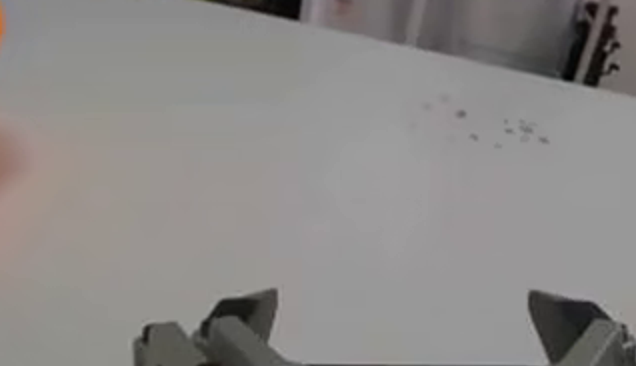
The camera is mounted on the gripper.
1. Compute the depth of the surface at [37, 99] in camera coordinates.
I'd estimate 17.9 inches.
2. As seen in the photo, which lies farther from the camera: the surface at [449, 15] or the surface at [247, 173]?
The surface at [449, 15] is the more distant one.
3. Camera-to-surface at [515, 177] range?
I'd say 18.2 inches.
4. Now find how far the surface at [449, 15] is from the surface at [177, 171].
Best guess: 64.0 inches.
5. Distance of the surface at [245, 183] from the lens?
Somewhere near 15.9 inches.
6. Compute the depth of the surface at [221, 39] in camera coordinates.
Looks like 24.0 inches.
